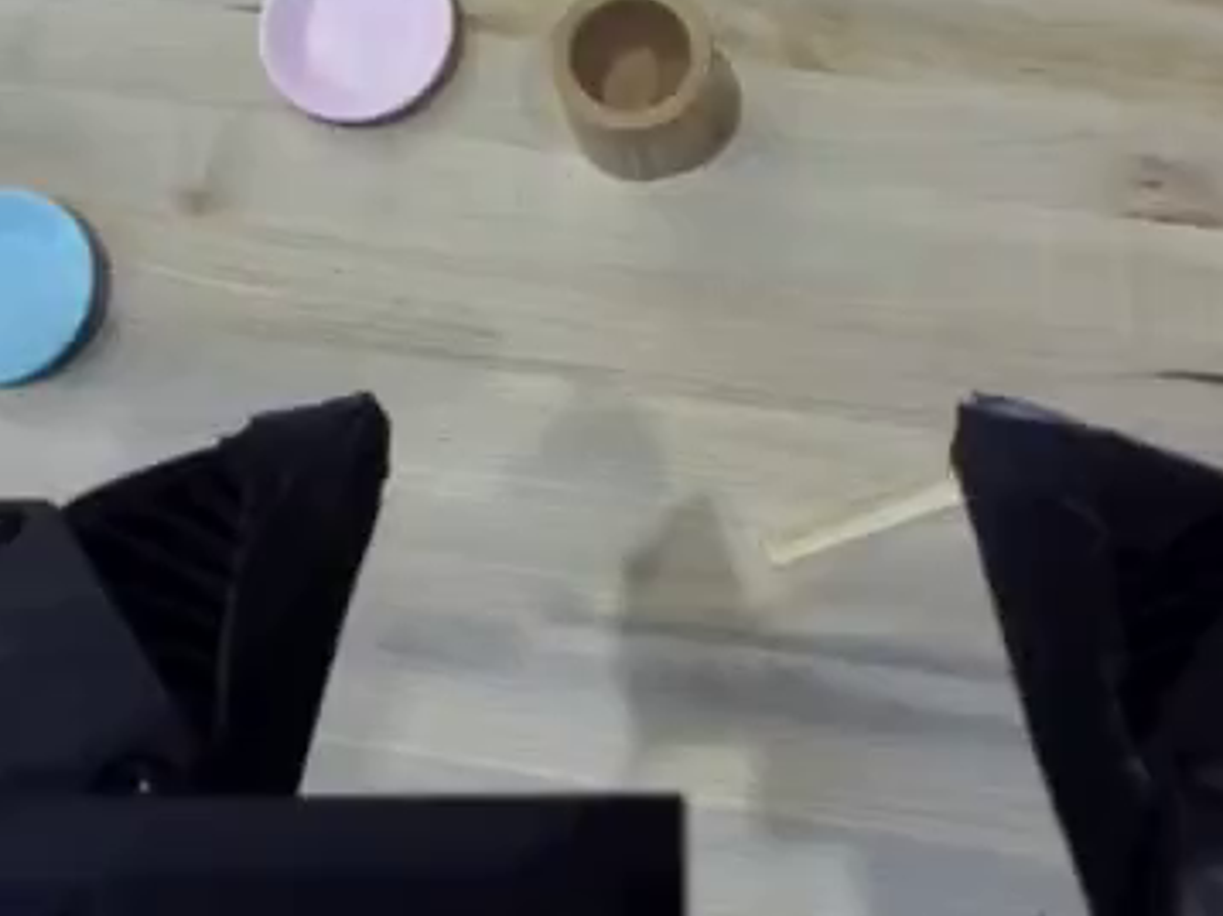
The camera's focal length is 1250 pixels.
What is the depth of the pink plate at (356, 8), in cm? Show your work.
Real size ≈ 7.8 cm
Edges: (261, 29), (452, 29)
Size in pixels = 452 − 261 = 191 px
Depth = focal length × real size ÷ size in pixels = 1250 × 7.8 ÷ 191 = 51.0 cm
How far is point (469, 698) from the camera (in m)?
0.461
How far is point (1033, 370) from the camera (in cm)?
47.1
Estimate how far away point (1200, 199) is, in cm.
47.9
